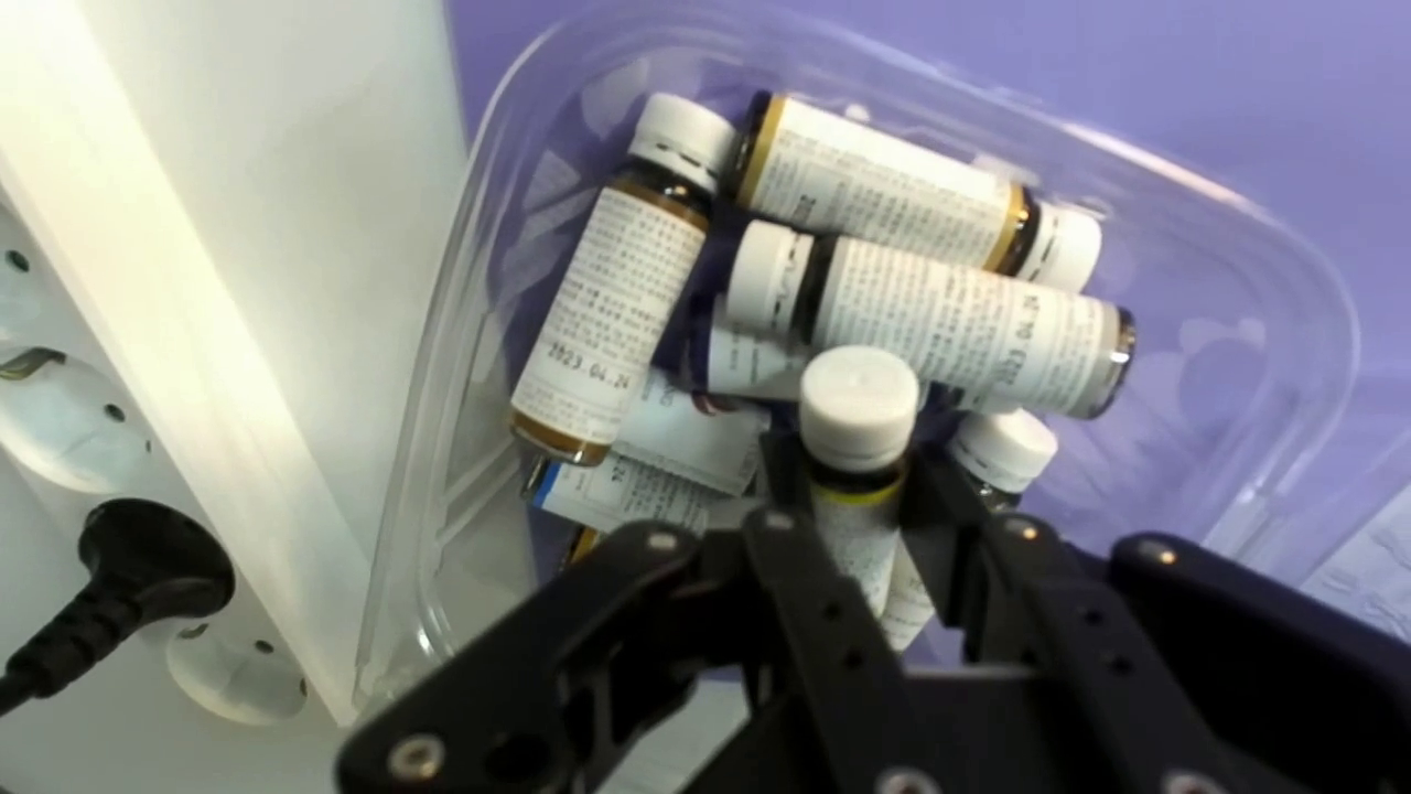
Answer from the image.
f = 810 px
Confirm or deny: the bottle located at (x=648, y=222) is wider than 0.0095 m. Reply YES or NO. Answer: YES.
